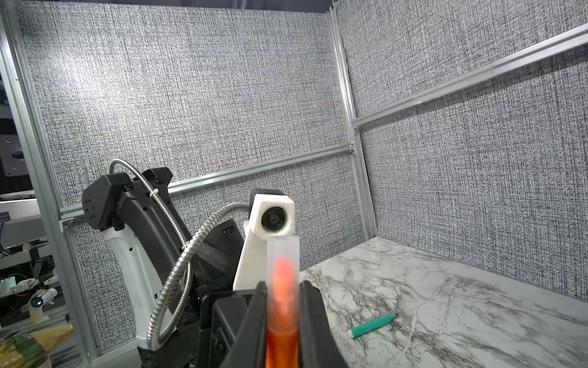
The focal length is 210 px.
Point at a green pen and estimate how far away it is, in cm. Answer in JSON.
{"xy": [384, 320], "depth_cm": 45.3}
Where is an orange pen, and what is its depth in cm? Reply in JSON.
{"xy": [280, 345], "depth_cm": 8.0}
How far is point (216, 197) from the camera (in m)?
0.715
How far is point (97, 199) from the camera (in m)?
0.303
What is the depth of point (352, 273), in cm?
66.7
